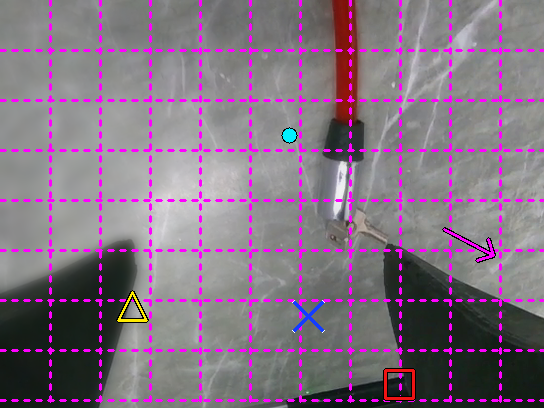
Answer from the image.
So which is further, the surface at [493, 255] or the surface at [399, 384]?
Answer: the surface at [399, 384]
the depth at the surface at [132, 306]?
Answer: 31 cm
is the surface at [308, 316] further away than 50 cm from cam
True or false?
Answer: false
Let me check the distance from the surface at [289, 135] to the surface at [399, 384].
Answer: 24 cm
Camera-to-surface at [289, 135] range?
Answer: 26 cm
